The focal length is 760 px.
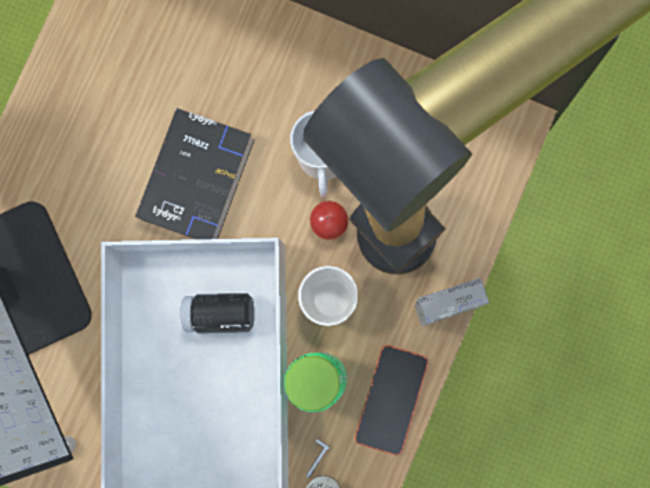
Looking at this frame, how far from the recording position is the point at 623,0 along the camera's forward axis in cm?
65.0

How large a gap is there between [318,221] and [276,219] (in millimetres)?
89

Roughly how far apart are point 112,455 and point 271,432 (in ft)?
0.769

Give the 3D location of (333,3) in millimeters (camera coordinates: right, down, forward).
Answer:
(14, -367, 1197)

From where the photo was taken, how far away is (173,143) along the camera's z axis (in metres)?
1.214

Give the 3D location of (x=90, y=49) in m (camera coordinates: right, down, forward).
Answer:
(-0.372, -0.309, 1.280)

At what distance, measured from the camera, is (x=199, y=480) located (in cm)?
117.0

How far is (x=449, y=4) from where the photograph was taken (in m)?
1.028

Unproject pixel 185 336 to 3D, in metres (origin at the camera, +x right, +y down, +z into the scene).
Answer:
(-0.216, 0.145, 1.202)

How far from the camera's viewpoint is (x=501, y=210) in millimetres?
1189

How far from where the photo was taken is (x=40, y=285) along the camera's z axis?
1.225 meters

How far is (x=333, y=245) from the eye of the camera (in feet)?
3.952

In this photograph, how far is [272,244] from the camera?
1.166 metres

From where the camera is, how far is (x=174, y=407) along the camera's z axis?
118.8 centimetres
